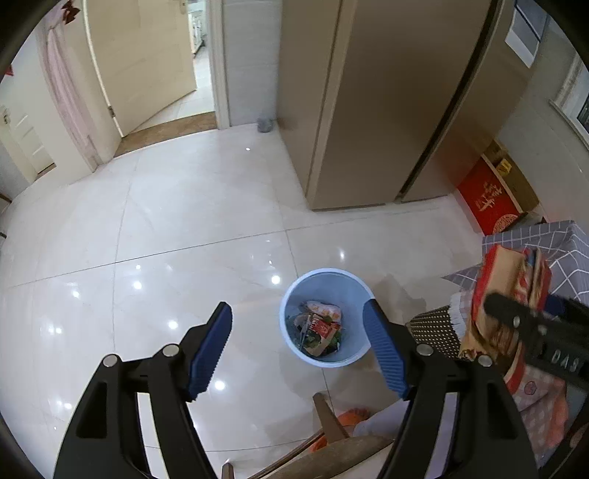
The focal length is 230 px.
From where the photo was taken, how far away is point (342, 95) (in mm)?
478

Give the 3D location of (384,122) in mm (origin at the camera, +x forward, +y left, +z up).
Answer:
(574, -266, 374)

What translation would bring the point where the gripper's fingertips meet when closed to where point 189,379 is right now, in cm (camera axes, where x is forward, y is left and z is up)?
(-6.7, 3.8, -1.2)

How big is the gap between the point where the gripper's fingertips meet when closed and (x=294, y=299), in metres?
0.513

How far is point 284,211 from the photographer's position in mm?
953

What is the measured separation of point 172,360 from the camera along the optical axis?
0.067m

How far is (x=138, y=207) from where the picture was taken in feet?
2.944

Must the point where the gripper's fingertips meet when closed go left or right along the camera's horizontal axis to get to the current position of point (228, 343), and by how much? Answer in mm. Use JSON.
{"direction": "left", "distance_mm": 233}

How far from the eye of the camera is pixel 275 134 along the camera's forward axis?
119.5 cm

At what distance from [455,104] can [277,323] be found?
1.001 m

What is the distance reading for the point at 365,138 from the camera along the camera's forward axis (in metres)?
0.628

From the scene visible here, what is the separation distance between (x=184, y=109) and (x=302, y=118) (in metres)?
1.142

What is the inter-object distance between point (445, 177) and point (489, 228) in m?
0.471

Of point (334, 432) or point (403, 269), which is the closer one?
point (334, 432)

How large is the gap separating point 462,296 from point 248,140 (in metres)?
1.220

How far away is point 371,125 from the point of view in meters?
0.580

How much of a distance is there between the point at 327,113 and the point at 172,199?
2.583 feet

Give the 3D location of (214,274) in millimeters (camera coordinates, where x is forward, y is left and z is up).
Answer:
(798, 306, -107)

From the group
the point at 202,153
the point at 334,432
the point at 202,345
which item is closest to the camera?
the point at 202,345

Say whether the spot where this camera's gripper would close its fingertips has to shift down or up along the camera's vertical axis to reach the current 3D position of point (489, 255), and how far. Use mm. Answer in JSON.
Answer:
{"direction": "up", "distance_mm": 26}

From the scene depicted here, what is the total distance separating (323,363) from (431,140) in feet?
2.844

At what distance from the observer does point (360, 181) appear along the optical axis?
816mm

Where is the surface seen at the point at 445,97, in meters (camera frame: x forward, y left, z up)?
(0.485, -0.470, 0.469)

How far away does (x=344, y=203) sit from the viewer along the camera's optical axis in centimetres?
93.8

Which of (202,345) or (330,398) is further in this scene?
(330,398)

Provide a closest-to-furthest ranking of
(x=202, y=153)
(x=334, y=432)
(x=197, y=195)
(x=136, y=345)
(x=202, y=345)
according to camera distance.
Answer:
1. (x=202, y=345)
2. (x=334, y=432)
3. (x=136, y=345)
4. (x=197, y=195)
5. (x=202, y=153)

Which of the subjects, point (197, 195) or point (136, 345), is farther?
point (197, 195)
